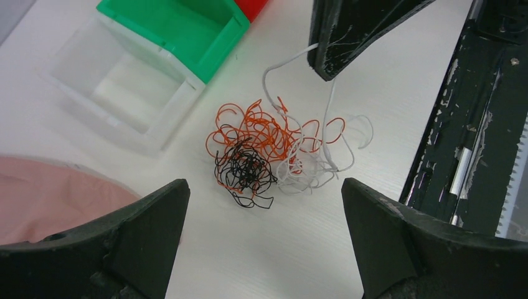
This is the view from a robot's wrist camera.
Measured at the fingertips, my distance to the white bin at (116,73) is 0.41 m.
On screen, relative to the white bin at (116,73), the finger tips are lower.
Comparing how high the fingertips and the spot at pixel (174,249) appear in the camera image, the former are higher.
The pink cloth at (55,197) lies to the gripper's left.
